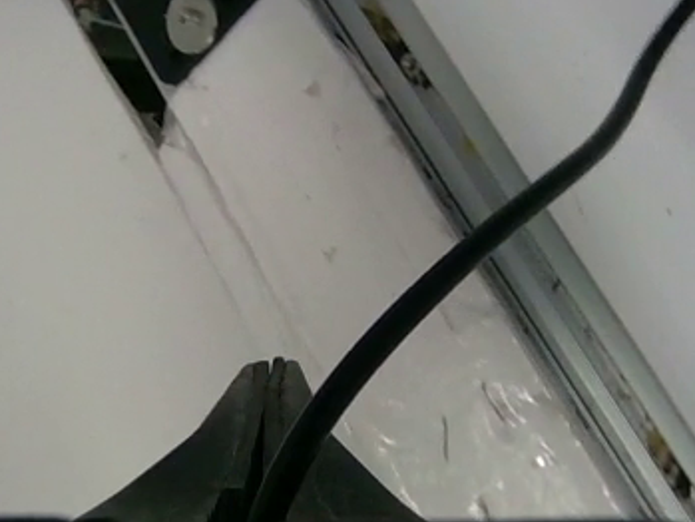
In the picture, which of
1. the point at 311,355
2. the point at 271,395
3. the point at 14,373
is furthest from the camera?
the point at 14,373

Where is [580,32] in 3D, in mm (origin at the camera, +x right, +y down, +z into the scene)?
(80, -79, 278)

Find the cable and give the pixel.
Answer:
[496,220]

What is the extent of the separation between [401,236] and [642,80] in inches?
4.21

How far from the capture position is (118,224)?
1.362ft

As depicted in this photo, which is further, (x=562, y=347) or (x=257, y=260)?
(x=257, y=260)

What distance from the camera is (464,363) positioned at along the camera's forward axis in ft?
1.033

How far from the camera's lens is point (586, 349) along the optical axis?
29.1 centimetres

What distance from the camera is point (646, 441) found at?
0.931 ft

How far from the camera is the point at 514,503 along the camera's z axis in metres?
0.311

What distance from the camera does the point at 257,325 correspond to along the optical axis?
37.1 centimetres

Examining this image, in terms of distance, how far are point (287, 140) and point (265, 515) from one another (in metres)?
0.280

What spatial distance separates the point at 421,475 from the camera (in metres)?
0.332

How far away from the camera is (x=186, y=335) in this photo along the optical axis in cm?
39.9

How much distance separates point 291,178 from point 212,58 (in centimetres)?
6.9

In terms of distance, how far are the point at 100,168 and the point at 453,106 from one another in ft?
0.675

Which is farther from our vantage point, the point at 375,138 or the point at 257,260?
the point at 257,260

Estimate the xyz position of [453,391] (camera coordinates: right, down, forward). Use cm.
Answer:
(4.2, 5.3, 32.0)
